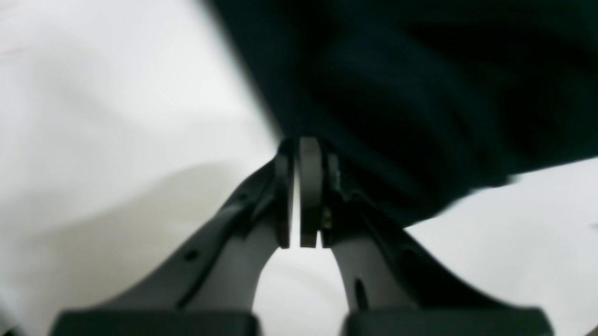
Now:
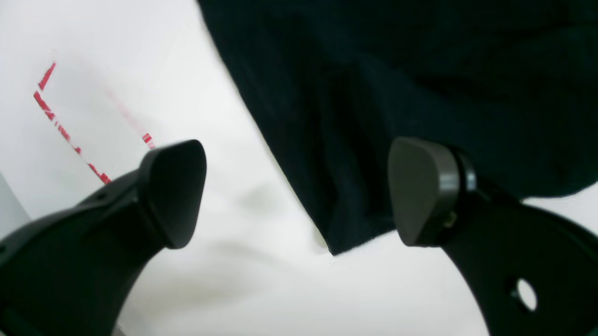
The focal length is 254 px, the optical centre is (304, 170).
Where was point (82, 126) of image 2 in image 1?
out of view
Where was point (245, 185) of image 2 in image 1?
[130, 83]
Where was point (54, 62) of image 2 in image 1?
out of view
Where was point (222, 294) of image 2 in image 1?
[69, 232]
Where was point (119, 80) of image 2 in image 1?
out of view
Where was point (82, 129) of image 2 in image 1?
out of view
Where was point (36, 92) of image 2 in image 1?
out of view
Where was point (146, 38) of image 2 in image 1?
out of view
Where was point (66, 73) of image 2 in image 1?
out of view
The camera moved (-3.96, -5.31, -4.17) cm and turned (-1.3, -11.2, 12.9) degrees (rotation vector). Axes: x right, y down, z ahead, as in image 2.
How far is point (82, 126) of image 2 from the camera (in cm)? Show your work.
Same point in image 1: out of view, so can't triangulate
Depth ≈ 24.8 cm
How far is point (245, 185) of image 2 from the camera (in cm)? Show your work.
Same point in image 1: (130, 83)
Lens distortion: small
With the camera's turn undone = (130, 83) rotated by (1.3, 11.2, -12.9) degrees = (181, 118)
Disparity in y = 118 - 185 = -67 px
Pixels from centre = 118 - 170 = -52 px
Depth = (focal length × move down - pixels from centre × move ahead) / disparity = (254 × (-5.31) - (-52) × (-4.17)) / (-67) = (-1348.74 - 216.84) / (-67) = -1565.58 / (-67) = 23.4 cm
